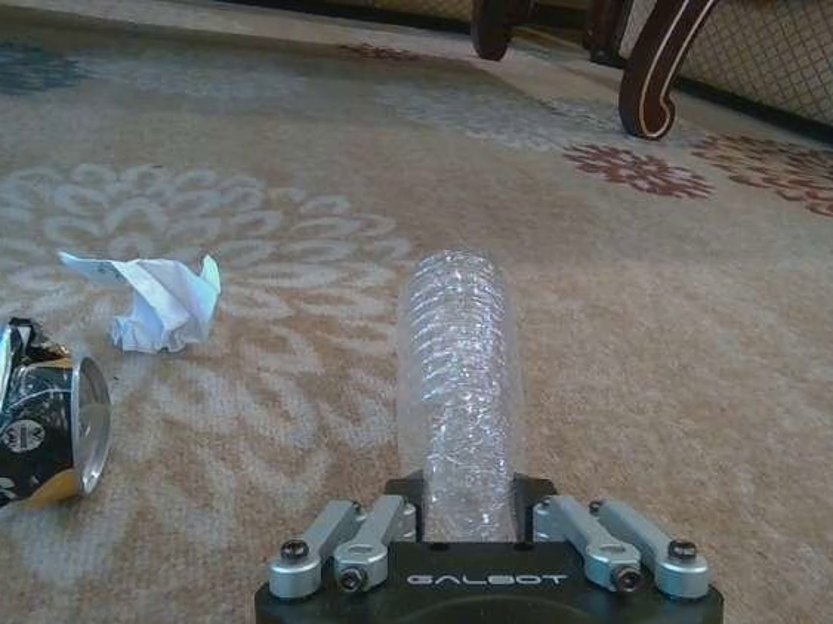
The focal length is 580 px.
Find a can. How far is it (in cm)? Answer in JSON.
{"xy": [40, 416], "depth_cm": 20.1}
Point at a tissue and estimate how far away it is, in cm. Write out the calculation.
Pixel: (163, 299)
Edges: (138, 351), (140, 259)
Size in the image = sqrt((140 - 138)^2 + (351 - 259)^2) = 92 px
True size: about 4.8 cm
Distance = focal length * true size / size in the image = 580 * 4.8 / 92 = 30.3 cm
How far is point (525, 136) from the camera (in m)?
0.86
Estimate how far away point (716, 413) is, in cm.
35.2
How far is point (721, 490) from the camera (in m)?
0.30
